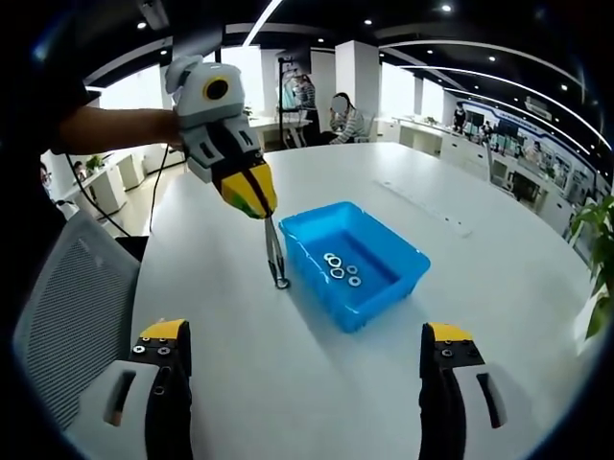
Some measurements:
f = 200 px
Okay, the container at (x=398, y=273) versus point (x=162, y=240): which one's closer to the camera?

the container at (x=398, y=273)

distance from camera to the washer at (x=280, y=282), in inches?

9.9 in

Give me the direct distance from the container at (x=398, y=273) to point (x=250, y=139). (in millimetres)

240 mm

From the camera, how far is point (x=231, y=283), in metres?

0.250 m

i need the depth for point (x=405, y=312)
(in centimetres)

20.6 cm

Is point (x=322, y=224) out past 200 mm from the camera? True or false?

true

